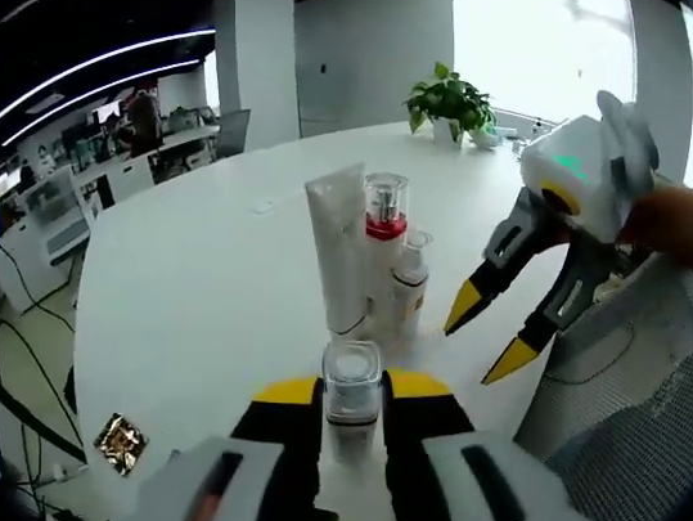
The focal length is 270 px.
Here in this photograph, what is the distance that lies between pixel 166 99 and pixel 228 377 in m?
5.549

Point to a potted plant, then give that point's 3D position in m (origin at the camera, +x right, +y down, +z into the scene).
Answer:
(453, 104), at (0.432, -0.625, 0.906)

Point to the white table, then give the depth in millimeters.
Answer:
(192, 287), 364 millimeters

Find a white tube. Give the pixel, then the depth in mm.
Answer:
(337, 248), 201 mm

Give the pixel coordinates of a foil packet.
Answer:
[121, 444]

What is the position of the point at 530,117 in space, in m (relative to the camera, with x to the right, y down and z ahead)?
(1.574, -1.202, 1.685)

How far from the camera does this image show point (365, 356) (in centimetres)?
12.5

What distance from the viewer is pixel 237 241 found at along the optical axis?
1.534ft

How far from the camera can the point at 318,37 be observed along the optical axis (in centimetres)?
273.4

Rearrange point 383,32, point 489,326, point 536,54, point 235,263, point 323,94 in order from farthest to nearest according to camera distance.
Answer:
point 323,94, point 383,32, point 536,54, point 235,263, point 489,326

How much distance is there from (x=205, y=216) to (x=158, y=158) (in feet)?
7.947

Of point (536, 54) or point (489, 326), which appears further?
point (536, 54)

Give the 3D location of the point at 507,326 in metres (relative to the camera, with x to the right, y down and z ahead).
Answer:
(0.198, 0.083, 0.287)

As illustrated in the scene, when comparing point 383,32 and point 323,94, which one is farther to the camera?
point 323,94

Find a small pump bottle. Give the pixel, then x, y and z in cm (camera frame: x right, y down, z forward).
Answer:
[409,281], at (5.7, 1.9, 24.0)

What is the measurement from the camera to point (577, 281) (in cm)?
12.7

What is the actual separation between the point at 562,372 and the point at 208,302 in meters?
0.466

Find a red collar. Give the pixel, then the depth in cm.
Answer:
(385, 229), 23.3 cm

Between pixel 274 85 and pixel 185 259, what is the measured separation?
2843 mm

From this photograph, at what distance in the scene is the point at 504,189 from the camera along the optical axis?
0.647m

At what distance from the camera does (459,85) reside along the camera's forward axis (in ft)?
2.952

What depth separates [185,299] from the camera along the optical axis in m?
0.344

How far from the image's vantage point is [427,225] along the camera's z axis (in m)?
0.488
